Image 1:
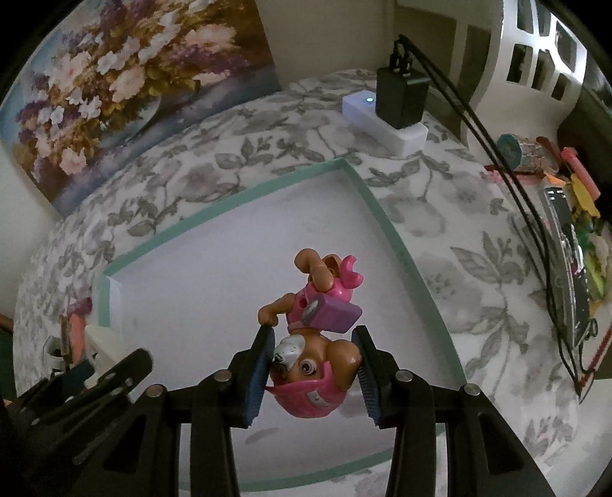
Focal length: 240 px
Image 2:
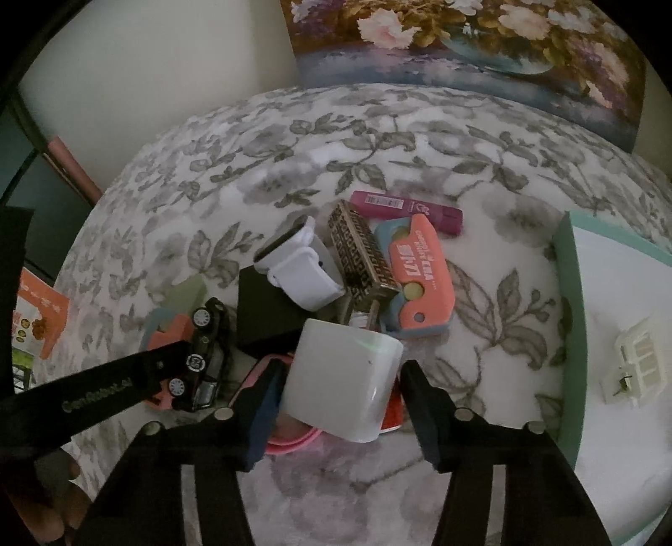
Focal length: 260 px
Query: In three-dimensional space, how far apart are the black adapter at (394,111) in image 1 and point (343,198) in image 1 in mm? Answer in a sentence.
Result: That's roughly 115 mm.
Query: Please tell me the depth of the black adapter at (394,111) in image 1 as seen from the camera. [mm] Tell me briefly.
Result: Maybe 194 mm.
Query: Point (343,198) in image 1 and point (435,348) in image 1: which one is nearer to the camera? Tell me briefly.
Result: Looks like point (435,348) in image 1.
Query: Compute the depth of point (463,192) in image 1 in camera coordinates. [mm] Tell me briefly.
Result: About 205 mm from the camera.
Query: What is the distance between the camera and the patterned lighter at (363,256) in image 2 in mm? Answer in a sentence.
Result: The depth is 132 mm.
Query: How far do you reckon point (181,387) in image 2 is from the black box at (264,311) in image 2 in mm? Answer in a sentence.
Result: It's about 67 mm.
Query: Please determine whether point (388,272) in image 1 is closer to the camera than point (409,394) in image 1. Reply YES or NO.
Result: NO
